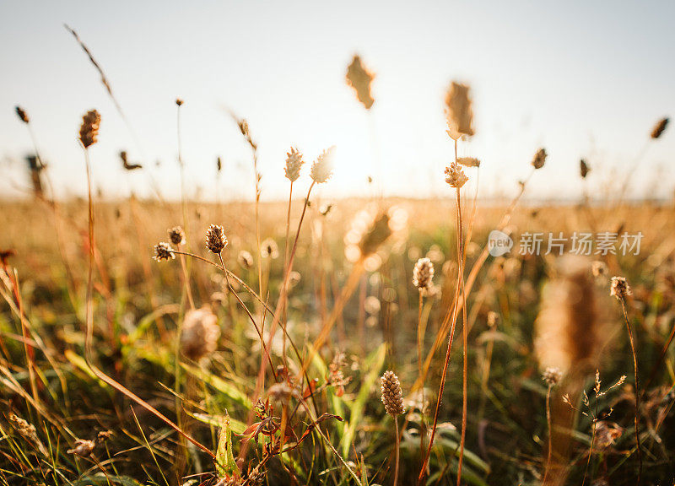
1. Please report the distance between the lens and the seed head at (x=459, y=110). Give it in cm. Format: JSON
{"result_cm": 17.5}
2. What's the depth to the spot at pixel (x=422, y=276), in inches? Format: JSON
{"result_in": 8.7}
